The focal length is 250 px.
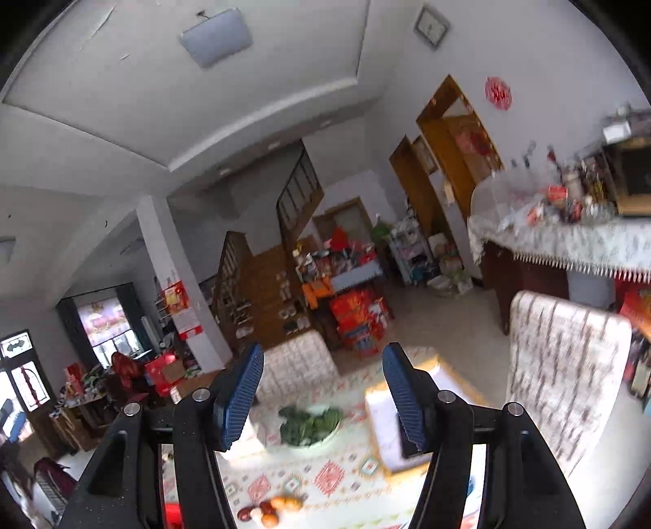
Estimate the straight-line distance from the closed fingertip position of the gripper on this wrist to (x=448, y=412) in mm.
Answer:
76

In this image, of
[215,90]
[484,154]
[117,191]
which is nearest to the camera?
[215,90]

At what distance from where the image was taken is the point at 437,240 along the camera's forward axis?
354.3 cm

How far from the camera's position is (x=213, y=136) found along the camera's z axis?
2341 mm

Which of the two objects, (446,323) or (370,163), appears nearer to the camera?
(446,323)

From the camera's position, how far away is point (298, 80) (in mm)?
2005

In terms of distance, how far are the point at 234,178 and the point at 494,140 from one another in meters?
4.940

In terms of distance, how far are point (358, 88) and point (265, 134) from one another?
4.336 ft

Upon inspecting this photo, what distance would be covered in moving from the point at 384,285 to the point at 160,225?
3.683 metres

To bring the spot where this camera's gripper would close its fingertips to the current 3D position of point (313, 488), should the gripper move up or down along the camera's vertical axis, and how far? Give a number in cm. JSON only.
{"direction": "down", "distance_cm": 41.3}

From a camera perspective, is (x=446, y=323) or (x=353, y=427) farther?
(x=446, y=323)

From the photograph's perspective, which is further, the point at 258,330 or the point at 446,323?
the point at 258,330

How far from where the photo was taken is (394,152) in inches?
133.75

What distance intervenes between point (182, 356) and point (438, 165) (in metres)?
3.956

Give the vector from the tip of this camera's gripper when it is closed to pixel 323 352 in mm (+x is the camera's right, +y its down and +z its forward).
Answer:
(8, 298, 1014)

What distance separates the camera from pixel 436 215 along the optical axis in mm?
3475

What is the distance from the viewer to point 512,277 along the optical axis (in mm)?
1271

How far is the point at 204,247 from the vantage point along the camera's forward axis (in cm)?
490.9

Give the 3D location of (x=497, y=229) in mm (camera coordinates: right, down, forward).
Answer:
(1006, -293, 1147)

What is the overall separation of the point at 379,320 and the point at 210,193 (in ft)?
13.041

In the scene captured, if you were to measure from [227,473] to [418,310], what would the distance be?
2.908m

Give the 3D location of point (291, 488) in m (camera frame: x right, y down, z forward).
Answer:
(-0.067, 0.470, 0.420)

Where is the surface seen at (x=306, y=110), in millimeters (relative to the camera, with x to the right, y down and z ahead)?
(-187, -2095, 2563)

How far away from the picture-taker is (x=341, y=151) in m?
4.228

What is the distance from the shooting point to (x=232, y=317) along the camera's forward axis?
3848 millimetres

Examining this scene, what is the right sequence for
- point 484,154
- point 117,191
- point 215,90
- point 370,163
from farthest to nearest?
point 370,163 > point 484,154 > point 117,191 > point 215,90

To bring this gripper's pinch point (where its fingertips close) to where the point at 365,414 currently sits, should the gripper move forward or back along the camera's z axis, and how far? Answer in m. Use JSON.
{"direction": "forward", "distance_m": 0.476}
